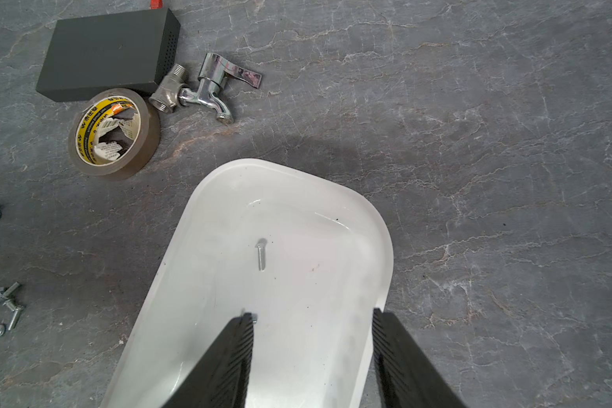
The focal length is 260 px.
The distance between the lens and the tape roll near 115,100 is 12.2 inches.
The tape roll near 115,100 is approximately 3.9 inches in width.
